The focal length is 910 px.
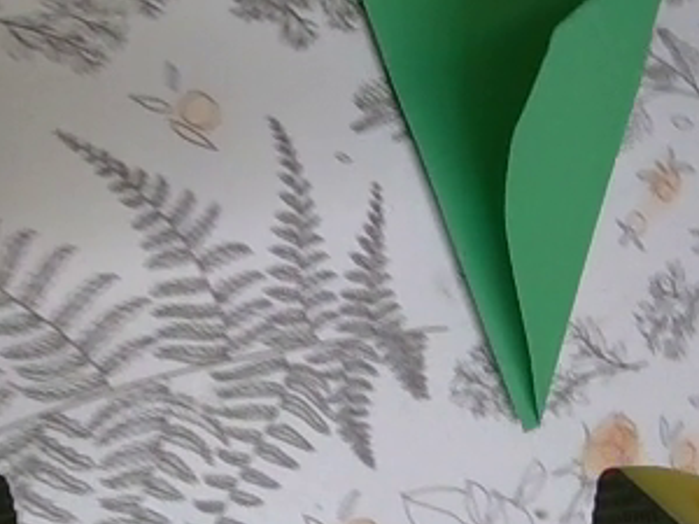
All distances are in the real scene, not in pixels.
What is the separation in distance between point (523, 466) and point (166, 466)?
0.291ft

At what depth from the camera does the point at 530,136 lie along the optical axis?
8.18 inches

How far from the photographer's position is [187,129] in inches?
6.97

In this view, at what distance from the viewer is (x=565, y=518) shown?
232 millimetres

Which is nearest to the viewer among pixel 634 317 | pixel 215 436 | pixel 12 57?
pixel 12 57

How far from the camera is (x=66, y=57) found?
0.539 feet

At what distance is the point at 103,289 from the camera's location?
17.2 cm

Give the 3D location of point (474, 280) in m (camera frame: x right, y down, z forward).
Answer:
(0.028, 0.004, 0.211)

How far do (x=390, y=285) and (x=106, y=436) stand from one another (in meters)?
0.068

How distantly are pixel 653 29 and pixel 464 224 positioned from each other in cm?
7.8

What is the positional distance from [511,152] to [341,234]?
43 millimetres

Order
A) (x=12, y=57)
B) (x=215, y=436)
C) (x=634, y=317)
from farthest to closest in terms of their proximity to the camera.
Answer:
(x=634, y=317) > (x=215, y=436) > (x=12, y=57)

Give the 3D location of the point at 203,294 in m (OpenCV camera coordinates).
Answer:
(-0.029, 0.006, 0.182)

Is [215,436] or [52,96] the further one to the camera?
[215,436]

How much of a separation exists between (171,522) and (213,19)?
100 millimetres

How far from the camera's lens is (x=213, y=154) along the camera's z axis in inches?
7.09

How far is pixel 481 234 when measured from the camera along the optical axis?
211 millimetres

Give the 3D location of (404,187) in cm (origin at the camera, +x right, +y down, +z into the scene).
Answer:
(1.2, -1.7, 20.2)

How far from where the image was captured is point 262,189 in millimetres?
186

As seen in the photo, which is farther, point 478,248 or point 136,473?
point 478,248

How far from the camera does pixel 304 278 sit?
19.2cm

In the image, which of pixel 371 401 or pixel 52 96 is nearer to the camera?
pixel 52 96

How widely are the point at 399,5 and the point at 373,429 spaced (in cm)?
9.3
